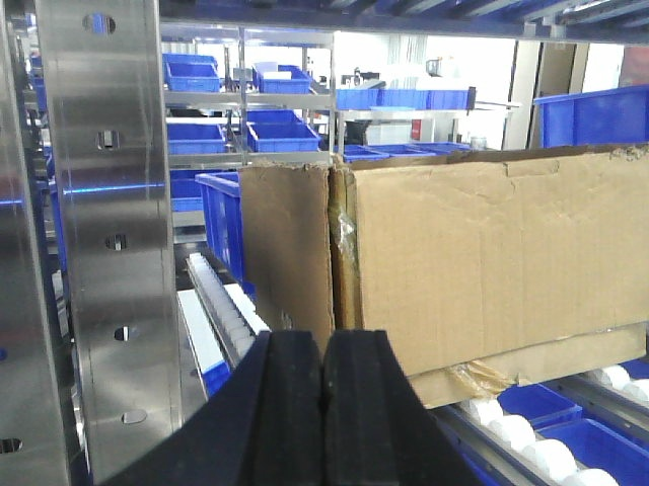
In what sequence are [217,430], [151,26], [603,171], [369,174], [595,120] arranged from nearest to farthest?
[217,430] < [151,26] < [369,174] < [603,171] < [595,120]

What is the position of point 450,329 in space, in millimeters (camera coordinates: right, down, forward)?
(110, 86, 397)

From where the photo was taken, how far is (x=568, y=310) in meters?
0.432

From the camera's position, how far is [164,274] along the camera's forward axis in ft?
0.940

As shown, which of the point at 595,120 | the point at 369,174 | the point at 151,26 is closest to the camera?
the point at 151,26

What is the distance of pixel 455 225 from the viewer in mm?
384

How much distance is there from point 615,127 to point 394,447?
1.081 meters

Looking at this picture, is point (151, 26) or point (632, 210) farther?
point (632, 210)

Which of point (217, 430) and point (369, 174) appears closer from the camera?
point (217, 430)

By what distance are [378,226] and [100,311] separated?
188 millimetres

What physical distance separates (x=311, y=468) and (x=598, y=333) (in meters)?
0.465

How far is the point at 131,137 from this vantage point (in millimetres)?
253

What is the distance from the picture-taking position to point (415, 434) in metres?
0.077

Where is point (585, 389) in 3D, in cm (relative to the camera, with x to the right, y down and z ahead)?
(26.3, 16.1, 48.3)

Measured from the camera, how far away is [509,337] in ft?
1.371

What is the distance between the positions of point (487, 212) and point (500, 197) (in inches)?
0.69

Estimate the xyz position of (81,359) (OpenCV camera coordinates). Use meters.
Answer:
(-0.122, 0.074, 0.270)

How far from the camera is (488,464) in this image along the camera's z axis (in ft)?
1.293

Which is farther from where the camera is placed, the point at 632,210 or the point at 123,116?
the point at 632,210

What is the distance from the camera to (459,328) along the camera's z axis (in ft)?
1.315

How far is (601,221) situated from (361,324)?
0.239 metres

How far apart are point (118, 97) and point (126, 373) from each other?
0.492 feet

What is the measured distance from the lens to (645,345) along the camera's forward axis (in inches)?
19.35
